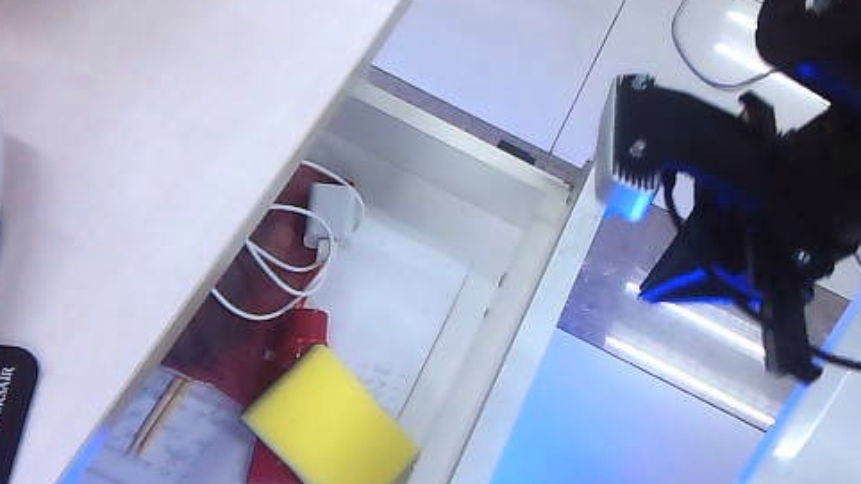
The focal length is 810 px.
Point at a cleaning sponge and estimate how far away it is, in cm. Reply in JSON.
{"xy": [320, 418], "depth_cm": 53.7}
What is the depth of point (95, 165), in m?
0.463
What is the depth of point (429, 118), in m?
0.651
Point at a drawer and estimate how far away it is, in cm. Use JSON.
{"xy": [451, 290], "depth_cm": 65.3}
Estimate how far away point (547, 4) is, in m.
1.664
